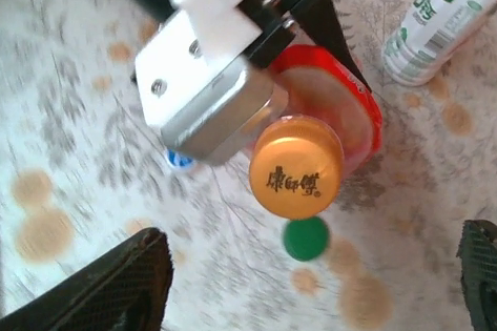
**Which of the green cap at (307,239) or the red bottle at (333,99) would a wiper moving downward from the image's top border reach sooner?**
the red bottle

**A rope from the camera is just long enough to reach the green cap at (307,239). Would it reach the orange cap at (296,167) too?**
yes

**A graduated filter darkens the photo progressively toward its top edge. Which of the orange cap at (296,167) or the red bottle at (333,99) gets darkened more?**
the red bottle

